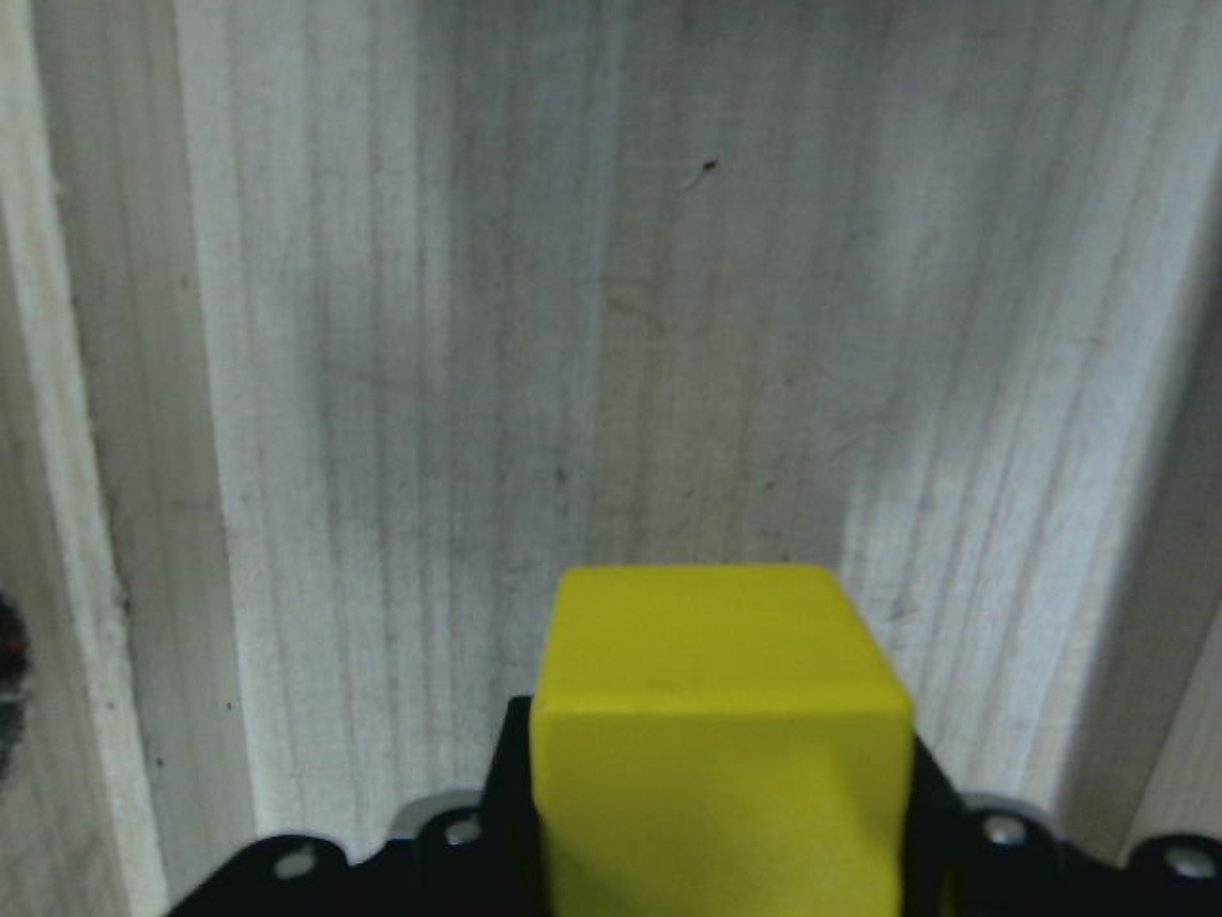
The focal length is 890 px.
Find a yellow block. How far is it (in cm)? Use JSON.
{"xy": [722, 715], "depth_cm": 11.6}
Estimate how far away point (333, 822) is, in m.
0.221
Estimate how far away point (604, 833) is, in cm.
11.9
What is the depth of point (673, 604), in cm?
14.5
